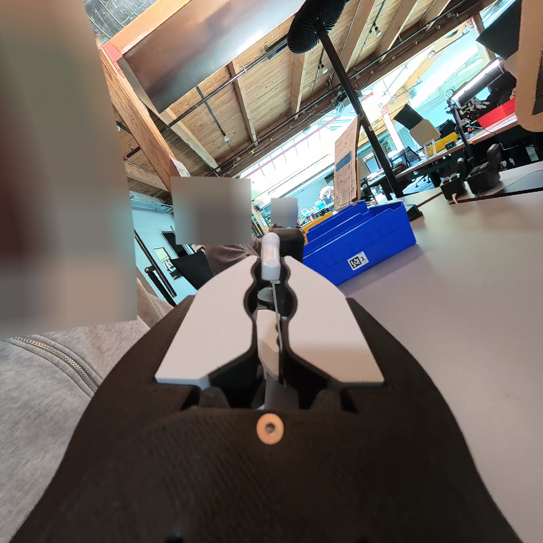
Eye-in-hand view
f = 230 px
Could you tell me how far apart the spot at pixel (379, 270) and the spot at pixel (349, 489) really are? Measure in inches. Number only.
20.1
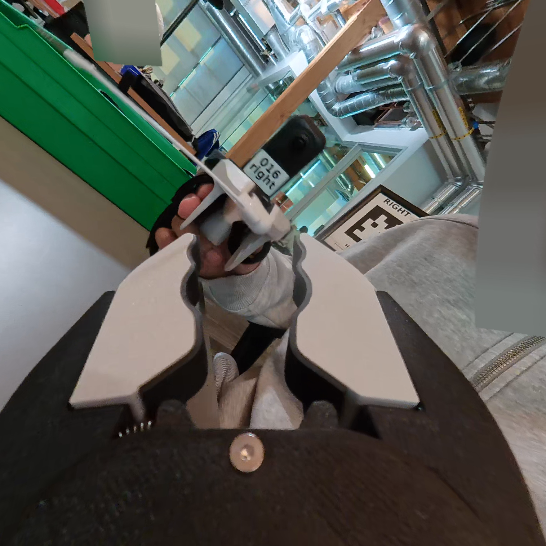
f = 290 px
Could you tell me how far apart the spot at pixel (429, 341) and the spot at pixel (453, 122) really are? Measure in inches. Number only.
122.1
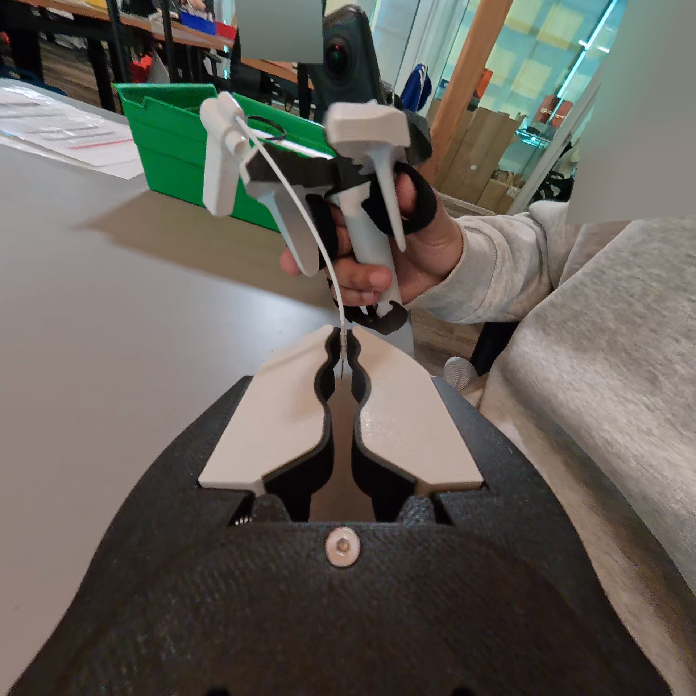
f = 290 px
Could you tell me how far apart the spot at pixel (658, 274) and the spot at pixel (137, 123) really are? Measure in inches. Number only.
19.3
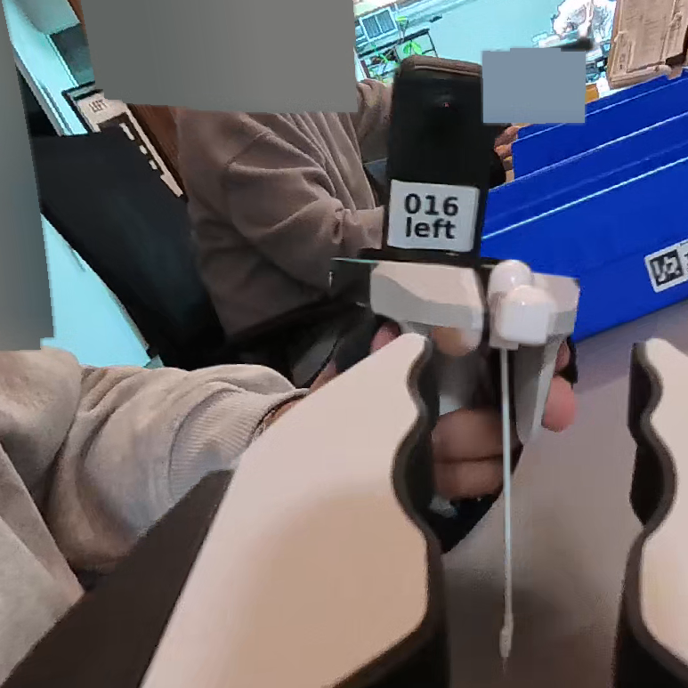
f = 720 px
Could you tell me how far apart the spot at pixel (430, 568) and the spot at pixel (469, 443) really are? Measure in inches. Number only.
7.5
